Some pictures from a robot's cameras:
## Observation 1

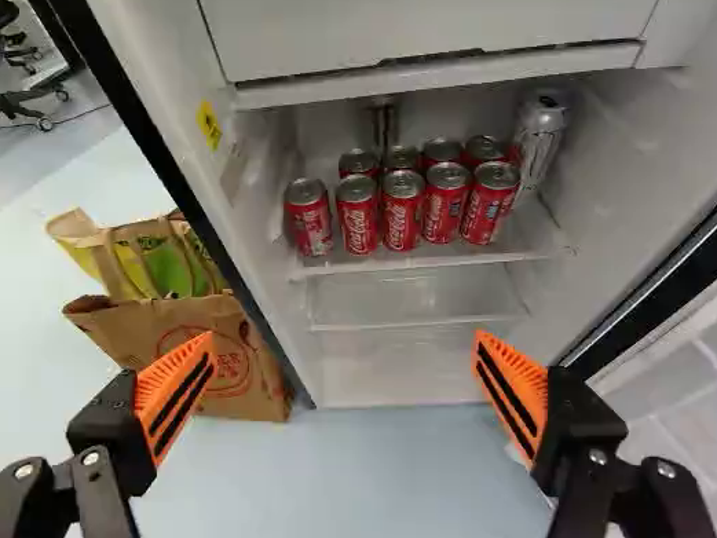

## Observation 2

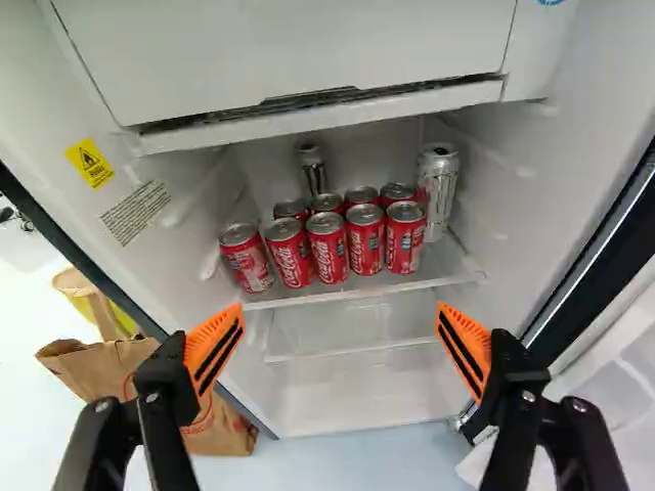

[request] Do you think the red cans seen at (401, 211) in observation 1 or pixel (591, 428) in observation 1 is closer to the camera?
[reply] pixel (591, 428) in observation 1
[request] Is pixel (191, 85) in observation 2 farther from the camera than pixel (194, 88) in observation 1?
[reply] No.
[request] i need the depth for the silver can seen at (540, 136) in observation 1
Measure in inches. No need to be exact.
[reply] 17
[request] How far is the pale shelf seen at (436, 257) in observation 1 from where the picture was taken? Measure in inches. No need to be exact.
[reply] 18
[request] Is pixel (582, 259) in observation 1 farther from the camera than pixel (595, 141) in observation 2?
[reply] Yes.
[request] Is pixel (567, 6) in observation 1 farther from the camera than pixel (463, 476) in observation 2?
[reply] No.
